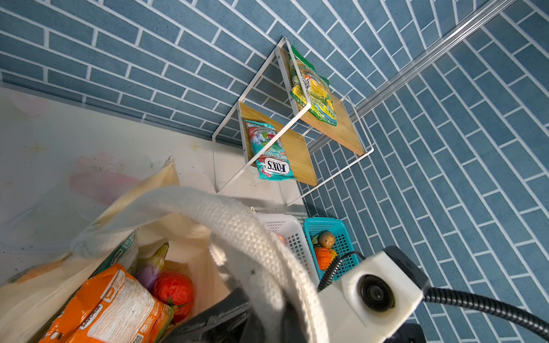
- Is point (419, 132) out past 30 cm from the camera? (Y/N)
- Y
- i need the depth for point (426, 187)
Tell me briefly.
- Point (426, 187) lies at roughly 68.3 cm from the camera.
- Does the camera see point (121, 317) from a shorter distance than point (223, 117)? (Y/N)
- Y
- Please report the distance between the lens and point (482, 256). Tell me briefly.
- Point (482, 256) sits 57.1 cm from the camera.
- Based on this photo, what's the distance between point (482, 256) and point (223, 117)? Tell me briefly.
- As the crow flies, point (482, 256) to point (223, 117) is 81.0 cm.
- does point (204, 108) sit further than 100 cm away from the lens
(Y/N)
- N
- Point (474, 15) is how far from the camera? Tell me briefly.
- Along the camera's viewing axis, point (474, 15) is 63.1 cm out.
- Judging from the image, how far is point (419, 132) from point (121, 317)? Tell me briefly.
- Measured in 3D, the distance from point (419, 132) to point (121, 317) is 85.1 cm.
